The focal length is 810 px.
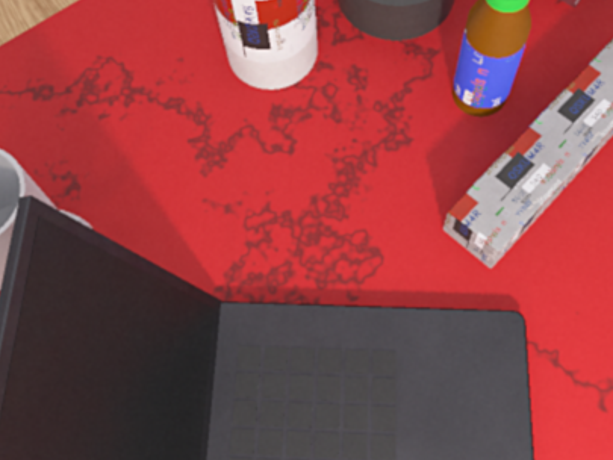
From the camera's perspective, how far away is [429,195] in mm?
629

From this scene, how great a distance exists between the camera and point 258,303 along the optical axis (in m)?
0.59

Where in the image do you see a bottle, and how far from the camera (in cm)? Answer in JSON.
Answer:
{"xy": [494, 41], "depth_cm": 55.7}

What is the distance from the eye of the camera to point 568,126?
0.60 metres

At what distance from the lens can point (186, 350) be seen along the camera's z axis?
0.55 meters

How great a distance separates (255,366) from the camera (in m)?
0.57

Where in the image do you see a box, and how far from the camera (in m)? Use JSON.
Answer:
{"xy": [553, 150], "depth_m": 0.595}

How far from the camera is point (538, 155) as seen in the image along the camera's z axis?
1.951ft

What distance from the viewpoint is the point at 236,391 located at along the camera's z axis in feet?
1.87

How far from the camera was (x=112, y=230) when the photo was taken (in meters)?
0.63
